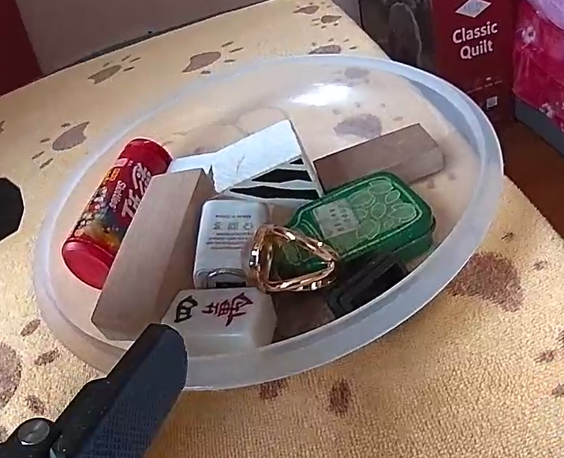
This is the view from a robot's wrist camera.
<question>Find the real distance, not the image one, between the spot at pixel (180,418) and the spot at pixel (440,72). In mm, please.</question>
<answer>1301 millimeters</answer>
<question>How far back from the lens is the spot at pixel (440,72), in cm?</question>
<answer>126.8 centimeters</answer>
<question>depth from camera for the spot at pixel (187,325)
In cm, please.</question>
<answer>16.9 centimeters</answer>
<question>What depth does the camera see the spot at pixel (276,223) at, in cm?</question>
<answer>21.3 centimeters</answer>
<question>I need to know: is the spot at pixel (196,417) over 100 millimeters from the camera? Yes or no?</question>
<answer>Yes</answer>
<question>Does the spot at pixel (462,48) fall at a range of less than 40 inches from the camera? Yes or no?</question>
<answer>No</answer>
